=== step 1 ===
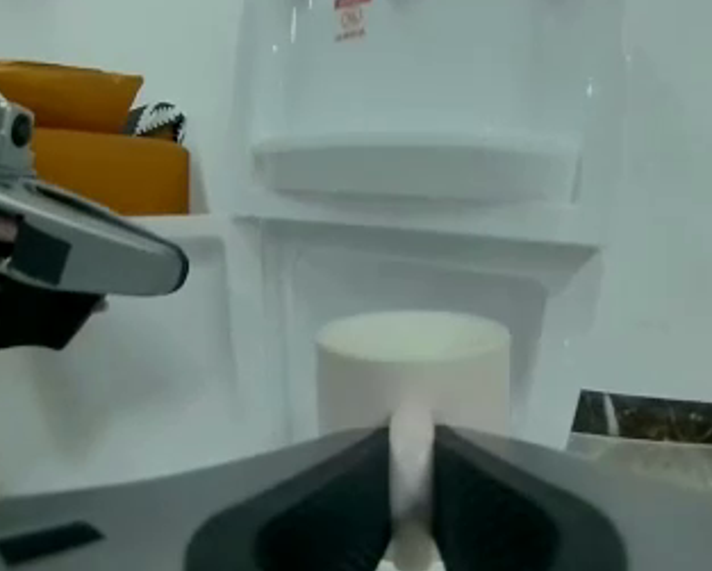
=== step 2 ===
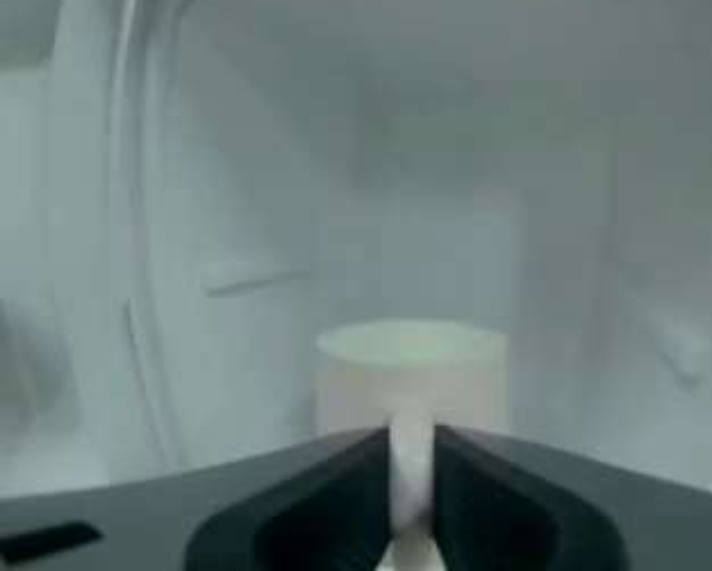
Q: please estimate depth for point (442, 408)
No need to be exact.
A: about 12 cm
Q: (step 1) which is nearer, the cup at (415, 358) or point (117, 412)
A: the cup at (415, 358)
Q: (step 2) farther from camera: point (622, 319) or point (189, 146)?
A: point (622, 319)
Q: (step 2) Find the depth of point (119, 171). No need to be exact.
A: about 15 cm
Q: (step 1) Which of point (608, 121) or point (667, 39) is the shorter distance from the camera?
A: point (608, 121)
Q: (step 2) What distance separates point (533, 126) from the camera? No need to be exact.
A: about 20 cm
